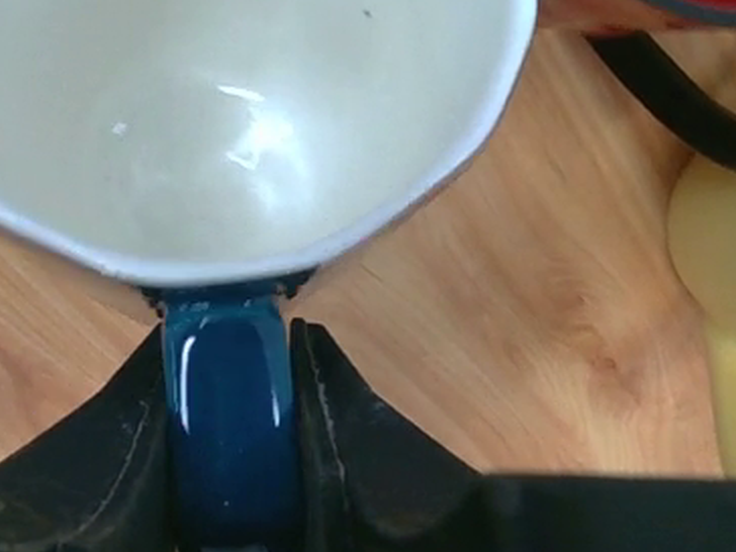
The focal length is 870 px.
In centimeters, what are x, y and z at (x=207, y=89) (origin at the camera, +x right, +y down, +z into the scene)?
(-2.9, -3.3, 15.1)

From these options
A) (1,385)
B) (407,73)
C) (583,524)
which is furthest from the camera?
(1,385)

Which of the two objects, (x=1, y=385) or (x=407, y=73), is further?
(x=1, y=385)

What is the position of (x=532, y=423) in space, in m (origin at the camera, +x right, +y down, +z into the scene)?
(0.046, 0.042, 0.260)

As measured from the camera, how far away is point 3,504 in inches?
2.85

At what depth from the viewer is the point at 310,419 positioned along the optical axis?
10.4 cm

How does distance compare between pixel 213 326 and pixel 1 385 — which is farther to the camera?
pixel 1 385

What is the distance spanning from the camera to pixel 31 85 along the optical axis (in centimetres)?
12.1

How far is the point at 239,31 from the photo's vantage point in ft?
0.477

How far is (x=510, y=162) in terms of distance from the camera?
237 millimetres

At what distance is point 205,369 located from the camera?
107 millimetres

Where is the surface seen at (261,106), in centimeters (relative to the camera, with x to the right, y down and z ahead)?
(-1.9, -3.1, 15.4)

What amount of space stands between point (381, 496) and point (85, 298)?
0.154 meters

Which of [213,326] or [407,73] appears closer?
[213,326]

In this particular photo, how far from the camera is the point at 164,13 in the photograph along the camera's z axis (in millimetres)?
139

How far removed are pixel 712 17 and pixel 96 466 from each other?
0.398ft

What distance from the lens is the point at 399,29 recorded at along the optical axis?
5.26 inches

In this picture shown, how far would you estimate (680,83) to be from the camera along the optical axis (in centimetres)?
20.7

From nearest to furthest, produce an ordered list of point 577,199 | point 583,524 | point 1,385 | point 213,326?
point 583,524
point 213,326
point 1,385
point 577,199

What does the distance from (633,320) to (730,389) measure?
0.033 metres

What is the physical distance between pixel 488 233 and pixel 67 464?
0.171 m

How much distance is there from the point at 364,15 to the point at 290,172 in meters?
0.032

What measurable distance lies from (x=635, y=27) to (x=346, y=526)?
12.0 cm
